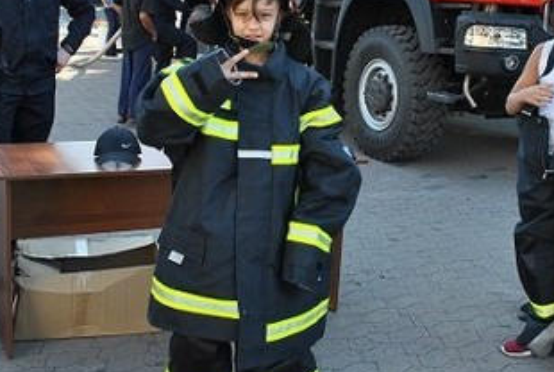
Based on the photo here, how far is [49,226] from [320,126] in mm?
1580

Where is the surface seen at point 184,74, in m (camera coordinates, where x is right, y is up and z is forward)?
(-0.26, 0.32, 2.49)

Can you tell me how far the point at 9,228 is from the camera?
139 inches

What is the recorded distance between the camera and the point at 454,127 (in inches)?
367

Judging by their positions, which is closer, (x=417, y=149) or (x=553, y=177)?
(x=553, y=177)

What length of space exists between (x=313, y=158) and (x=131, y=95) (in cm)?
672

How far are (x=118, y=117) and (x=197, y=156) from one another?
22.7ft

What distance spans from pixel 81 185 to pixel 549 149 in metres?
1.95

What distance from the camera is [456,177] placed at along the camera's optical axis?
7.02m

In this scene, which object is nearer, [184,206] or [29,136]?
[184,206]

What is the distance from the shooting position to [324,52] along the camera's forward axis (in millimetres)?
8154

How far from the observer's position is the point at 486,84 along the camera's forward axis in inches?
260

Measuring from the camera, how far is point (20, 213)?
366cm

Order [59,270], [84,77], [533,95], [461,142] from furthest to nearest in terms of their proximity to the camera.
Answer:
1. [84,77]
2. [461,142]
3. [59,270]
4. [533,95]

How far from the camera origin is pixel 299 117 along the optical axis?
8.65ft

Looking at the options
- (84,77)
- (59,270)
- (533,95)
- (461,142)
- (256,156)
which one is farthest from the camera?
(84,77)

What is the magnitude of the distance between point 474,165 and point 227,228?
526 centimetres

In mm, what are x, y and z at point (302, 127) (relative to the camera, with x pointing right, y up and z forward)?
(80, 178, 2644)

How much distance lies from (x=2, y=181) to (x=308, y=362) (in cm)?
141

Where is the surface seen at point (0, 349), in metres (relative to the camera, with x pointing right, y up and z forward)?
(-1.17, -0.69, 3.79)

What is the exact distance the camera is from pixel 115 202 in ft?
12.6

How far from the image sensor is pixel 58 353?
377 cm

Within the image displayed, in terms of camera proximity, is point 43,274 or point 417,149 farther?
point 417,149
